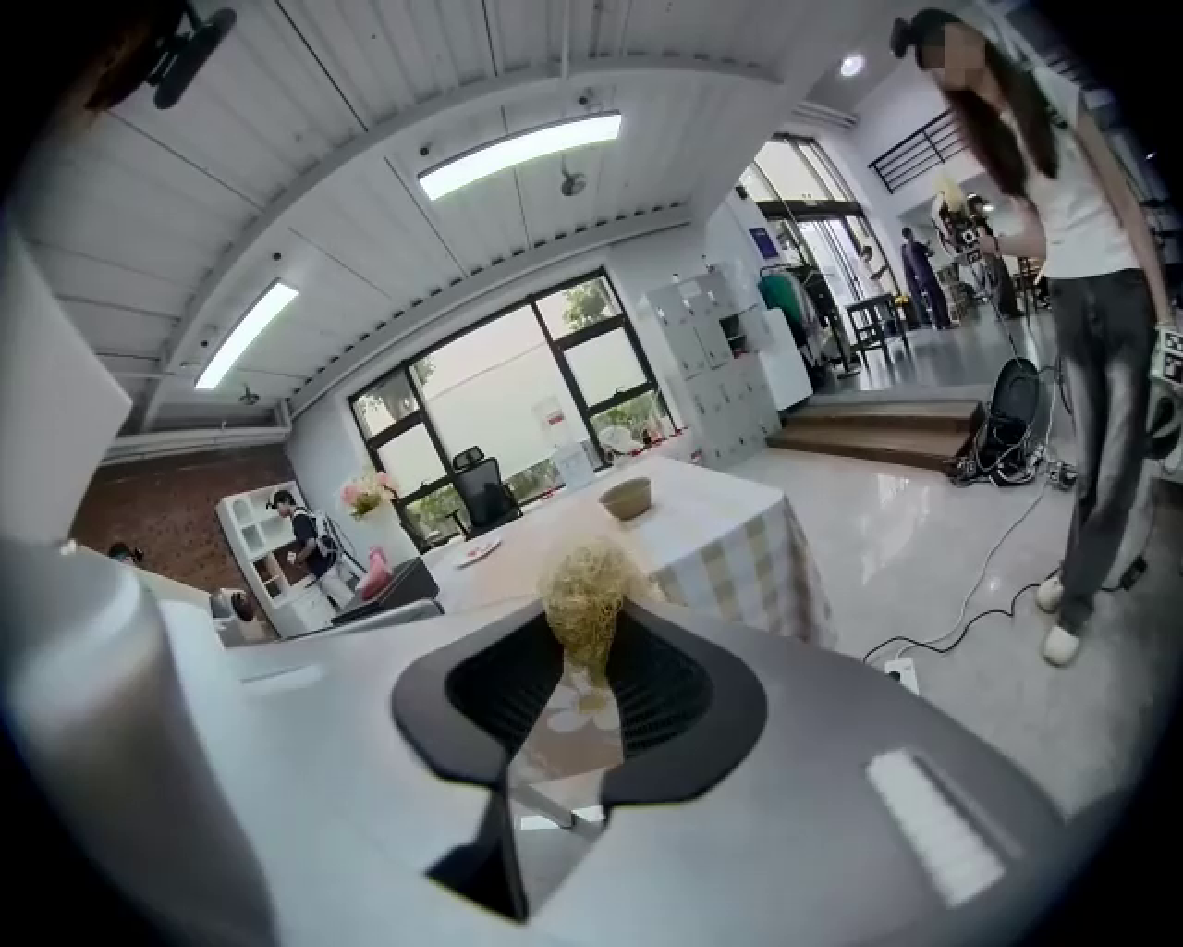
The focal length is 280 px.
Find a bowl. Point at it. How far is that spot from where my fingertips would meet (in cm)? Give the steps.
Where the fingertips would meet: pixel (570, 593), depth ≈ 10.7 cm
Bowl: pixel (629, 494), depth ≈ 56.7 cm
Ahead = object depth − fingertip depth = 56.7 − 10.7 = 46.0 cm
Right of the fingertips ≈ 9.2 cm
Down from the fingertips ≈ 1.4 cm
Distance = √(ahead² + right² + down²) = √(46.0² + 9.2² + 1.4²) = 46.9 cm
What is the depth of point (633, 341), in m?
3.028
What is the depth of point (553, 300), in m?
2.965
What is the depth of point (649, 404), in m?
3.146
